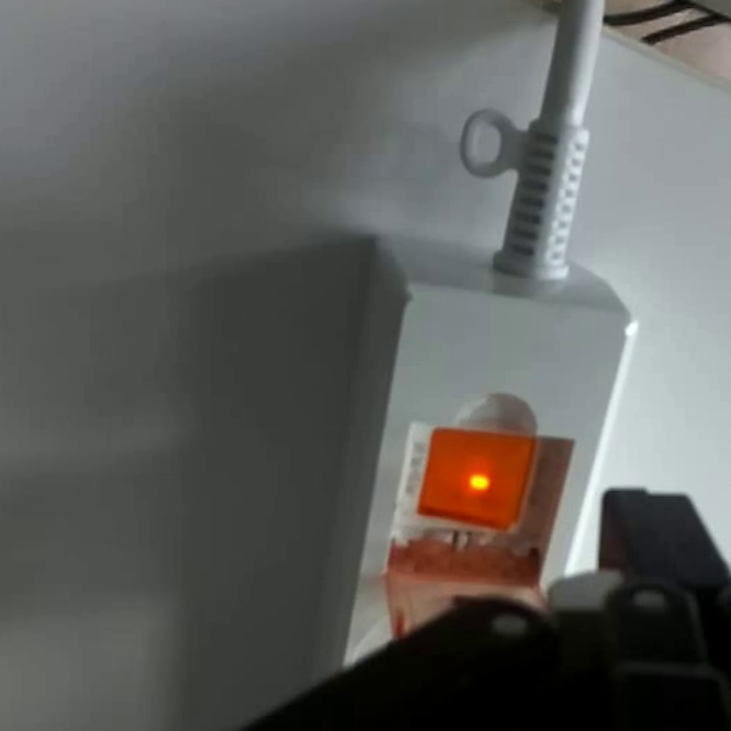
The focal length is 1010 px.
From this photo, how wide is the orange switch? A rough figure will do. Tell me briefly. 2 centimetres, roughly.
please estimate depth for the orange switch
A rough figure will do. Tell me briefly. Roughly 20 centimetres.
